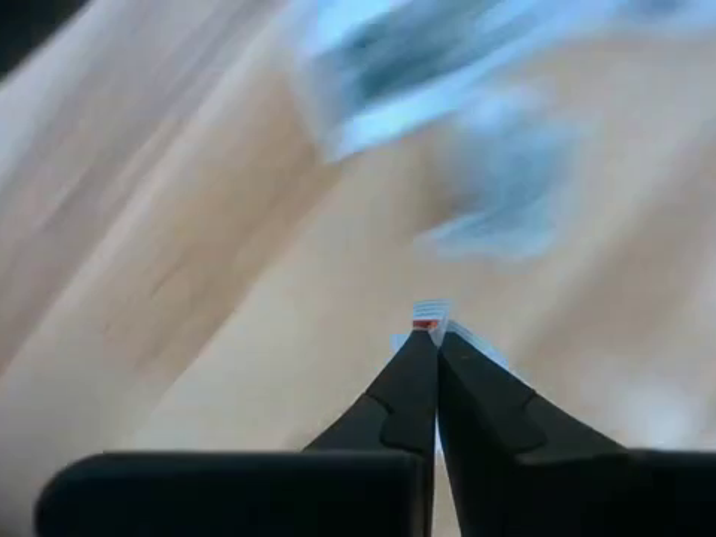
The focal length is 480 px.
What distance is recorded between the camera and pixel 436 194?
142mm

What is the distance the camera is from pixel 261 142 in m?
0.135

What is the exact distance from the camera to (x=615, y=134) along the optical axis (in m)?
0.142

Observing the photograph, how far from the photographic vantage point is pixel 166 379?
0.151 meters

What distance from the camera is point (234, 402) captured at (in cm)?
15.5

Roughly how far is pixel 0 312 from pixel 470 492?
13.7 centimetres

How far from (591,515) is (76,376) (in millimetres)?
150

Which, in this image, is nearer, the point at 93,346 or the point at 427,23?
the point at 427,23

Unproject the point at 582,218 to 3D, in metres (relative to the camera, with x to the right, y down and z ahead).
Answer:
(0.071, -0.016, 0.148)

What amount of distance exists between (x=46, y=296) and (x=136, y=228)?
0.032 meters

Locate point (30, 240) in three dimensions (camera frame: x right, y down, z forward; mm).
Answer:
(-89, -7, 137)

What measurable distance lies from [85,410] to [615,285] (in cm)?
17.3

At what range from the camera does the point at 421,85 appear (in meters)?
0.132

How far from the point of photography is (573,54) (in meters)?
0.135

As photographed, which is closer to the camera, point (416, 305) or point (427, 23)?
point (427, 23)

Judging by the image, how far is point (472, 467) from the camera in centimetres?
7.4

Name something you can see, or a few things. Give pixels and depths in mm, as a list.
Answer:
- small packet [428, 315]: 153 mm
